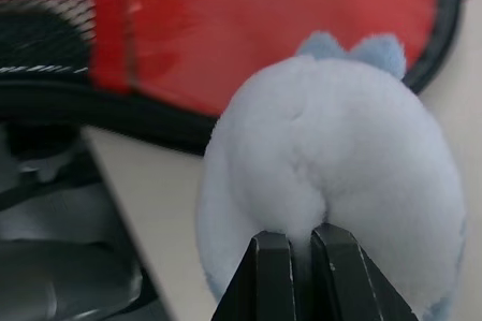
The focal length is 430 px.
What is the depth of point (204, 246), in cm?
11.0
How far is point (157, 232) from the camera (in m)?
0.182
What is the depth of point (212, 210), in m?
0.108
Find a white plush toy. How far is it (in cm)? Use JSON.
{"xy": [323, 140], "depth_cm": 9.3}
